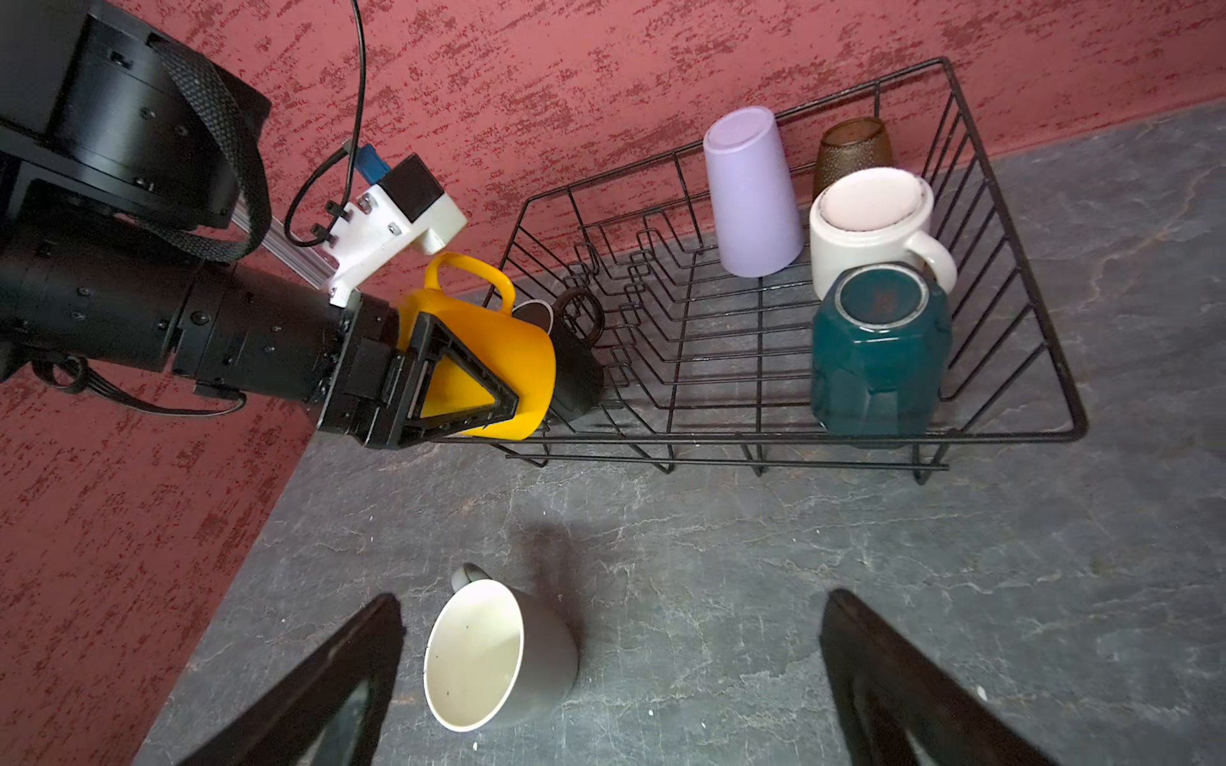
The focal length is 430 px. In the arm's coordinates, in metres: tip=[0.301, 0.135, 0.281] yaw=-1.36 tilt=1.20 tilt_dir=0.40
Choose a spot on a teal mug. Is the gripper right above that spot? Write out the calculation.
Teal mug: at (875, 351)
Where the gripper would land: (787, 702)
Gap right in the image ≈ 0.106 m
Gap up in the image ≈ 0.142 m
Image right, in the arm's axes = (cos(yaw), sin(yaw)) = (cos(-1.36), sin(-1.36)) = (0.209, -0.978)
Image up, in the arm's axes = (-sin(yaw), cos(yaw)) = (0.978, 0.209)
Move = gap right × image right + gap up × image up = 0.106 × (0.209, -0.978) + 0.142 × (0.978, 0.209) = (0.161, -0.074) m
Goal = tip + move = (0.301, 0.135) + (0.161, -0.074) = (0.462, 0.061) m
Length of the move = √(0.161² + (-0.074)²) = 0.177 m
Lined up (within 0.02 m)? 0.177 ≥ 0.02, so no
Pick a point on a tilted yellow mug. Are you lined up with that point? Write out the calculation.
Tilted yellow mug: at (511, 371)
Where the gripper would land: (787, 702)
Gap right in the image ≈ -0.099 m
Gap up in the image ≈ 0.154 m
Image right, in the arm's axes = (cos(yaw), sin(yaw)) = (cos(-1.36), sin(-1.36)) = (0.209, -0.978)
Image up, in the arm's axes = (-sin(yaw), cos(yaw)) = (0.978, 0.209)
Move = gap right × image right + gap up × image up = -0.099 × (0.209, -0.978) + 0.154 × (0.978, 0.209) = (0.130, 0.129) m
Goal = tip + move = (0.301, 0.135) + (0.130, 0.129) = (0.431, 0.264) m
Length of the move = √(0.130² + 0.129²) = 0.183 m
Lined up (within 0.02 m)? 0.183 ≥ 0.02, so no
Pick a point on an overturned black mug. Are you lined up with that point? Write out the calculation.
Overturned black mug: at (578, 386)
Where the gripper would land: (787, 702)
Gap right in the image ≈ -0.125 m
Gap up in the image ≈ 0.242 m
Image right, in the arm's axes = (cos(yaw), sin(yaw)) = (cos(-1.36), sin(-1.36)) = (0.209, -0.978)
Image up, in the arm's axes = (-sin(yaw), cos(yaw)) = (0.978, 0.209)
Move = gap right × image right + gap up × image up = -0.125 × (0.209, -0.978) + 0.242 × (0.978, 0.209) = (0.211, 0.173) m
Goal = tip + move = (0.301, 0.135) + (0.211, 0.173) = (0.512, 0.308) m
Length of the move = √(0.211² + 0.173²) = 0.273 m
Lined up (within 0.02 m)? 0.273 ≥ 0.02, so no
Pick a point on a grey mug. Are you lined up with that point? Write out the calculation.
Grey mug: at (496, 657)
Where the gripper would land: (787, 702)
Gap right in the image ≈ -0.201 m
Gap up in the image ≈ 0.033 m
Image right, in the arm's axes = (cos(yaw), sin(yaw)) = (cos(-1.36), sin(-1.36)) = (0.209, -0.978)
Image up, in the arm's axes = (-sin(yaw), cos(yaw)) = (0.978, 0.209)
Move = gap right × image right + gap up × image up = -0.201 × (0.209, -0.978) + 0.033 × (0.978, 0.209) = (-0.010, 0.203) m
Goal = tip + move = (0.301, 0.135) + (-0.010, 0.203) = (0.291, 0.338) m
Length of the move = √((-0.010)² + 0.203²) = 0.203 m
Lined up (within 0.02 m)? 0.203 ≥ 0.02, so no
